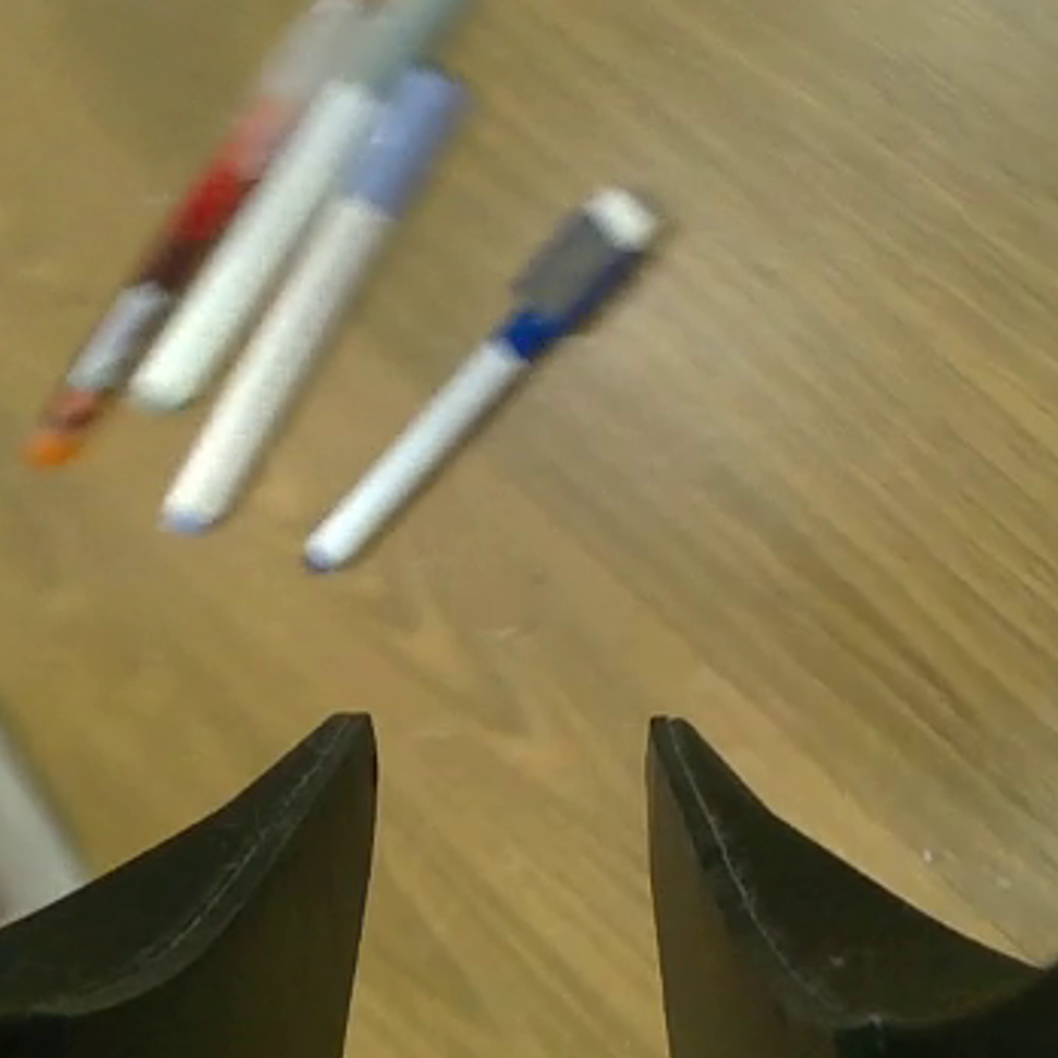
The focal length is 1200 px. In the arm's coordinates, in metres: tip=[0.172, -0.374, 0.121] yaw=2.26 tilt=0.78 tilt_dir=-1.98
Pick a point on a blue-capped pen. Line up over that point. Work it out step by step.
Blue-capped pen: at (603, 244)
Going straight down, the gripper lands at: (750, 592)
Error right in the picture ≈ -0.029 m
Error up in the picture ≈ 0.069 m
Picture right, in the arm's axes = (cos(yaw), sin(yaw)) = (cos(2.26), sin(2.26)) = (-0.636, 0.772)
Picture up, in the arm's axes = (-sin(yaw), cos(yaw)) = (-0.772, -0.636)
Move = error right × picture right + error up × picture up = -0.029 × (-0.636, 0.772) + 0.069 × (-0.772, -0.636) = (-0.035, -0.066) m
New position = tip + move = (0.172, -0.374) + (-0.035, -0.066) = (0.137, -0.440) m
Length of the move = √((-0.035)² + (-0.066)²) = 0.075 m
Lined up to begin with (within 0.02 m)? 0.075 ≥ 0.02, so no
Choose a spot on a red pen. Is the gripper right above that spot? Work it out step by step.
Red pen: at (320, 34)
Going straight down, the gripper lands at: (750, 592)
Error right in the picture ≈ -0.093 m
Error up in the picture ≈ 0.115 m
Picture right, in the arm's axes = (cos(yaw), sin(yaw)) = (cos(2.26), sin(2.26)) = (-0.636, 0.772)
Picture up, in the arm's axes = (-sin(yaw), cos(yaw)) = (-0.772, -0.636)
Move = error right × picture right + error up × picture up = -0.093 × (-0.636, 0.772) + 0.115 × (-0.772, -0.636) = (-0.030, -0.145) m
New position = tip + move = (0.172, -0.374) + (-0.030, -0.145) = (0.142, -0.519) m
Length of the move = √((-0.030)² + (-0.145)²) = 0.148 m
Lined up (within 0.02 m)? 0.148 ≥ 0.02, so no
